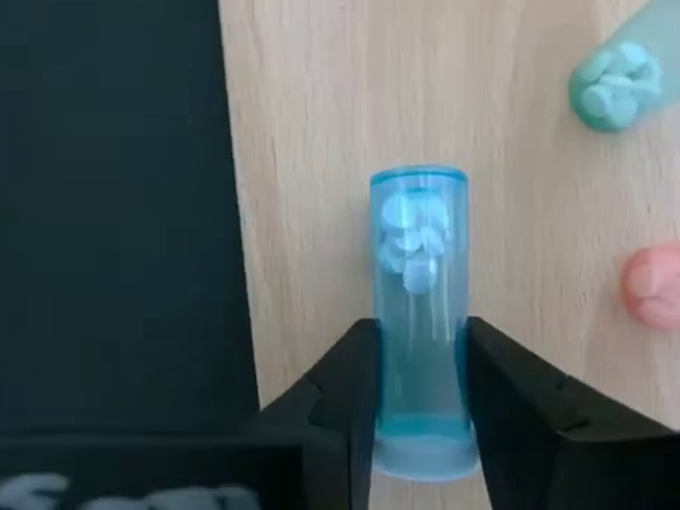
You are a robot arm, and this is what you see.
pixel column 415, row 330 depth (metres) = 0.09
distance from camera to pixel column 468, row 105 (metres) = 0.12
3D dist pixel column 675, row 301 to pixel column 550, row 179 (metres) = 0.05
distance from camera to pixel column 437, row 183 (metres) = 0.10
